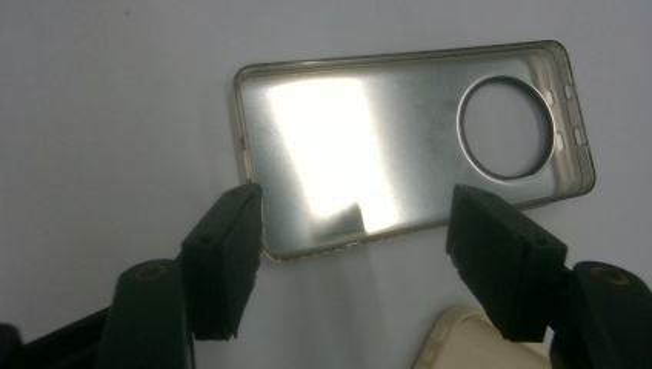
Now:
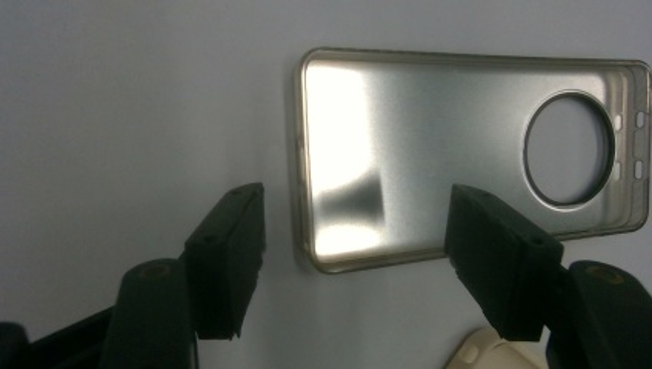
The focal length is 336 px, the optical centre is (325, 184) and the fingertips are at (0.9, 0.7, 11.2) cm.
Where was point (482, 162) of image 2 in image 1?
[421, 147]
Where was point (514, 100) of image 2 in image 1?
[442, 90]
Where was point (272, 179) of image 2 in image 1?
[226, 180]
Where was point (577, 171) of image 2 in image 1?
[520, 146]
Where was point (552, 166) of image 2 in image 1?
[493, 144]
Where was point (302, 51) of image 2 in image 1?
[236, 70]
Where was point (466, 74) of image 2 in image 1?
[393, 72]
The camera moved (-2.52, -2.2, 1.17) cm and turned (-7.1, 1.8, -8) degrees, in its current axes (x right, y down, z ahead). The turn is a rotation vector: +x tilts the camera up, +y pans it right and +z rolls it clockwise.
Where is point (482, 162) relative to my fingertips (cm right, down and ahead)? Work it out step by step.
Same point in image 1: (421, 147)
Lens distortion: small
Corrected for the turn = (421, 147) rotated by (7.1, -1.8, 8) degrees = (419, 118)
Shift in x = 419 - 482 = -63 px
Pixels from centre = 419 - 325 = 94 px
Depth = (focal length · move right - pixels from centre · move ahead) / shift = (336 · (-2.52) - 94 · 1.17) / (-63) = (-846.72 - 109.98) / (-63) = -956.7 / (-63) = 15.2 cm
Right of the camera = (x - centre x) · depth / focal length = (482 - 325) · 15.2 / 336 = 7.1 cm
Down from the camera = (y - centre y) · depth / focal length = (162 - 184) · 15.2 / 336 = -1.0 cm
Offset = (right, down, depth) - fingertips = (7.1, -1.0, 15.2) - (0.9, 0.7, 11.2) = (6.2, -1.7, 4.0) cm
If I closed now, would that point be between the fingertips? no
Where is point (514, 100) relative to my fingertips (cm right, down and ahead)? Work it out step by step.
Same point in image 1: (442, 90)
Lens distortion: small
Corrected for the turn = (442, 90) rotated by (7.1, -1.8, 8) degrees = (450, 62)
Shift in x = 450 - 514 = -64 px
Pixels from centre = 450 - 325 = 125 px
Depth = (focal length · move right - pixels from centre · move ahead) / shift = (336 · (-2.52) - 125 · 1.17) / (-64) = (-846.72 - 146.25) / (-64) = -992.97 / (-64) = 15.5 cm
Right of the camera = (x - centre x) · depth / focal length = (514 - 325) · 15.5 / 336 = 8.7 cm
Down from the camera = (y - centre y) · depth / focal length = (100 - 184) · 15.5 / 336 = -3.9 cm
Offset = (right, down, depth) - fingertips = (8.7, -3.9, 15.5) - (0.9, 0.7, 11.2) = (7.8, -4.6, 4.3) cm
If I closed now, would that point be between the fingertips? no
